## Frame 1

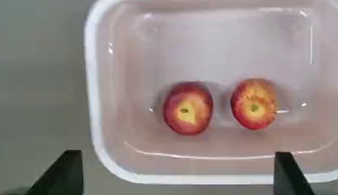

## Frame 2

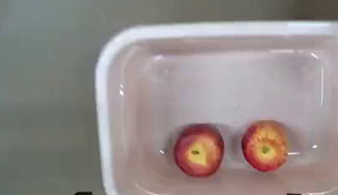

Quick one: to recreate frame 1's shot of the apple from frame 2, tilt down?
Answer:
yes
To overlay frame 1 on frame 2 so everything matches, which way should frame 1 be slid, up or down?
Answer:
down
